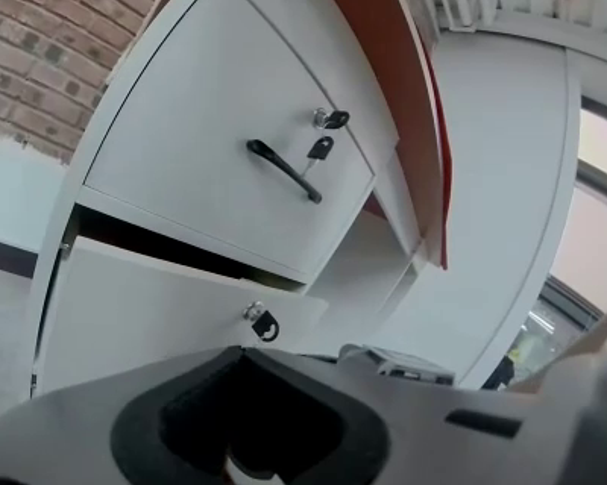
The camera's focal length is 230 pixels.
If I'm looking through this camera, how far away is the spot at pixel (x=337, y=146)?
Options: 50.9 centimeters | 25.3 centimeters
25.3 centimeters
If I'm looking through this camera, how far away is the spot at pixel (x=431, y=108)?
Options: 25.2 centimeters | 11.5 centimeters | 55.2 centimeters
25.2 centimeters
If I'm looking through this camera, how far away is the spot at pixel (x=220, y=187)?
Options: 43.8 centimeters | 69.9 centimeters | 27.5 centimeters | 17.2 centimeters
17.2 centimeters
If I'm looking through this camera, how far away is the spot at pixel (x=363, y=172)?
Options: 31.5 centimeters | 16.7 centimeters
31.5 centimeters
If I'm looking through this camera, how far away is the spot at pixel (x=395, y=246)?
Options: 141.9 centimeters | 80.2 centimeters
80.2 centimeters
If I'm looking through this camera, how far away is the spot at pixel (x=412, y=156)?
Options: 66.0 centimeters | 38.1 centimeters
38.1 centimeters
